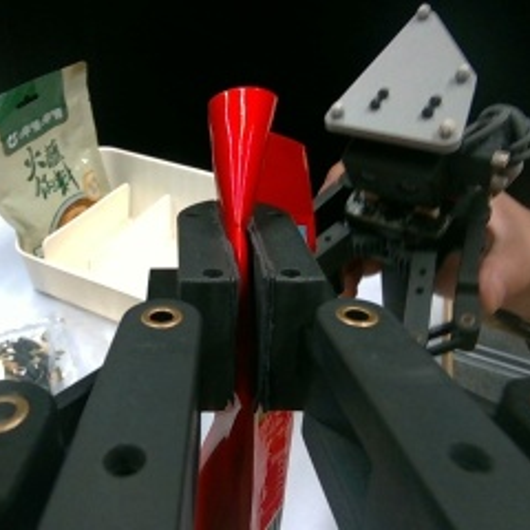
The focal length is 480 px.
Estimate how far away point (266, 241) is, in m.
0.094
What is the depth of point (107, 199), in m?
0.468
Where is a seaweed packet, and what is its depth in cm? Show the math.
Location: (25, 135)
Opposite edges: (14, 90), (74, 218)
Apparent span = √((74 − 14)² + (218 − 90)²) = 141 px
True span ≈ 12.4 cm
Depth = focal length × true span ÷ apparent span = 480 × 12.4 ÷ 141 = 42.2 cm
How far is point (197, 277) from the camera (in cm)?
8.2
